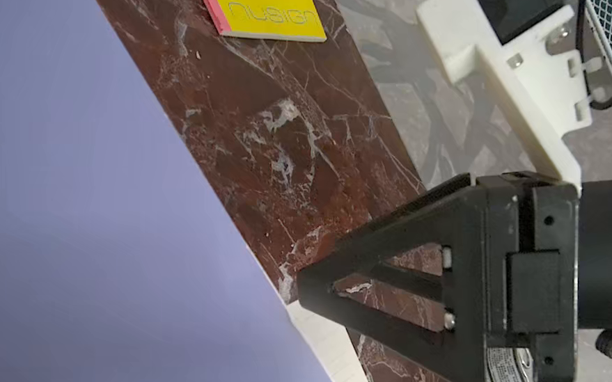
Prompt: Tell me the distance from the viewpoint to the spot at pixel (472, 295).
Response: about 0.158 metres

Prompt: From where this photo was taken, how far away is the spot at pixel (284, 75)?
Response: about 0.424 metres

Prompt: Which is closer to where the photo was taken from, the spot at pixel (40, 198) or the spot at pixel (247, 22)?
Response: the spot at pixel (40, 198)

